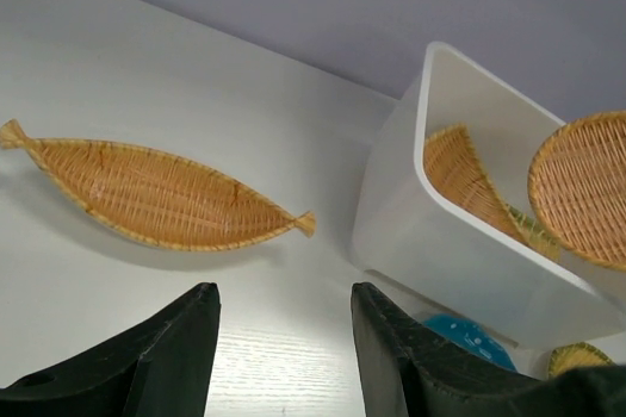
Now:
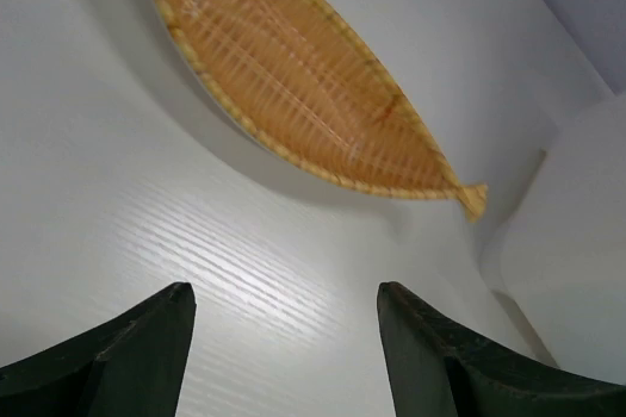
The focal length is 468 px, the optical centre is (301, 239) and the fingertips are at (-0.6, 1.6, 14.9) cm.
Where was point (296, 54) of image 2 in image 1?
[167, 189]
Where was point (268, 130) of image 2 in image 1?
[166, 238]
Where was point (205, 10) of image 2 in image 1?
[103, 190]
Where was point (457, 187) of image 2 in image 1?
[293, 220]
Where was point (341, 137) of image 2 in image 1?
[216, 222]
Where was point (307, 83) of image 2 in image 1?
[181, 202]
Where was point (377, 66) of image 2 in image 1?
[216, 173]
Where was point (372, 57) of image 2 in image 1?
[212, 170]
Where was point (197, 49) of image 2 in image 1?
[107, 214]
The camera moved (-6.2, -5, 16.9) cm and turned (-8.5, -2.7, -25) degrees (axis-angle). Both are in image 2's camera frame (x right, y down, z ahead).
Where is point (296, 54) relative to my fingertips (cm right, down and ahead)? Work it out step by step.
Same point in image 1: (167, 189)
Lens distortion: small
Corrected for the turn = (167, 189) rotated by (8.5, 2.7, 25) degrees = (235, 71)
Parallax in x = 235 - 296 = -61 px
Pixels from centre = 235 - 301 = -66 px
Depth = (focal length * move right - pixels from centre * move ahead) / parallax = (468 * (-6.2) - (-66) * 16.9) / (-61) = (-2901.6 - (-1115.4)) / (-61) = -1786.2 / (-61) = 29.3 cm
Right of the camera = (x - centre x) * depth / focal length = (296 - 301) * 29.3 / 468 = -0.3 cm
Down from the camera = (y - centre y) * depth / focal length = (54 - 239) * 29.3 / 468 = -11.6 cm
Offset = (right, down, depth) - fingertips = (-0.3, -11.6, 29.3) - (-0.6, 1.6, 14.9) = (0.3, -13.2, 14.4) cm
Would closing now pinch that exact spot? no
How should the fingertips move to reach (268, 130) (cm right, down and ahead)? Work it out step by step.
Same point in image 1: (166, 238)
Lens distortion: small
Corrected for the turn = (166, 238) rotated by (8.5, 2.7, 25) degrees = (215, 118)
Parallax in x = 215 - 268 = -53 px
Pixels from centre = 215 - 301 = -86 px
Depth = (focal length * move right - pixels from centre * move ahead) / parallax = (468 * (-6.2) - (-86) * 16.9) / (-53) = (-2901.6 - (-1453.4)) / (-53) = -1448.2 / (-53) = 27.3 cm
Right of the camera = (x - centre x) * depth / focal length = (268 - 301) * 27.3 / 468 = -1.9 cm
Down from the camera = (y - centre y) * depth / focal length = (130 - 239) * 27.3 / 468 = -6.4 cm
Offset = (right, down, depth) - fingertips = (-1.9, -6.4, 27.3) - (-0.6, 1.6, 14.9) = (-1.3, -8.0, 12.4) cm
Would closing now pinch that exact spot? no
